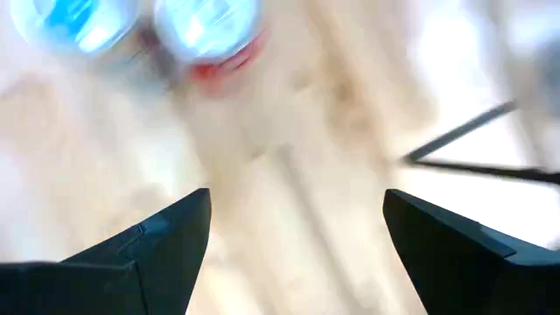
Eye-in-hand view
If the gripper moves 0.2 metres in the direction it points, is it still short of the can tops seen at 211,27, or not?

No.

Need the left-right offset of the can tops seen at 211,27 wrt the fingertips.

Left 0.048 metres.

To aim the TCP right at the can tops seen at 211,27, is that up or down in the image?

Up.

